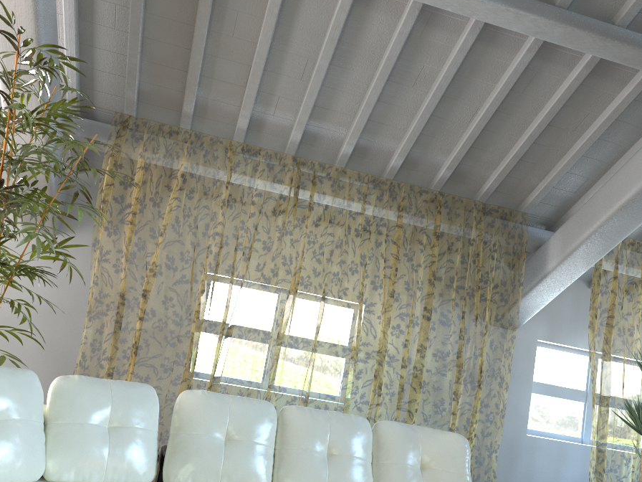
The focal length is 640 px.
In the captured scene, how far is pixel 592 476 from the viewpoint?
9563 millimetres

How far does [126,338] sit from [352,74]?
7.60 meters

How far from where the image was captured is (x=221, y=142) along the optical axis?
11.2m

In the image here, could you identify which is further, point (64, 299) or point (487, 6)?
point (64, 299)

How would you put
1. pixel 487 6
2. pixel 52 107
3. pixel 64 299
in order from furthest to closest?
pixel 64 299 → pixel 487 6 → pixel 52 107

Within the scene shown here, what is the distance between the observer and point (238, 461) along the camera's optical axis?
109 inches

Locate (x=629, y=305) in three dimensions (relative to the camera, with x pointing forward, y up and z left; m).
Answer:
(11.49, -1.16, -5.58)

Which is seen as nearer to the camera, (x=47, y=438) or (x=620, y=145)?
(x=47, y=438)

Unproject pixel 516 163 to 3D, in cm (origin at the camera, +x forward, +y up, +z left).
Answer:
(520, 63, -160)

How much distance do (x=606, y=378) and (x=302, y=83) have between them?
19.6 m

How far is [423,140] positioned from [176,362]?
268 inches

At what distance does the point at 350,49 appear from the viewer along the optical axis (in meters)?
4.39

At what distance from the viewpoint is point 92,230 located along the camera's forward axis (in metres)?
5.47

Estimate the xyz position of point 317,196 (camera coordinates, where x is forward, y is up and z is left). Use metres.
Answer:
(10.75, 0.75, 0.07)

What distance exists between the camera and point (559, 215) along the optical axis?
18.7 ft

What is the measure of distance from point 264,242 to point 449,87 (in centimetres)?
678

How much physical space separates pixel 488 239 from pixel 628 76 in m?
6.52

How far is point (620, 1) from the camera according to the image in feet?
13.1

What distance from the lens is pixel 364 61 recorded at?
4.46m

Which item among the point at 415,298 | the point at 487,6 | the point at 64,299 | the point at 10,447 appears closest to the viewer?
the point at 10,447

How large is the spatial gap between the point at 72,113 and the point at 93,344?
771 centimetres

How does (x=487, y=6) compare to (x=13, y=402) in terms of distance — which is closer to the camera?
(x=13, y=402)

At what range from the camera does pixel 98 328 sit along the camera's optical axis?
10520 millimetres
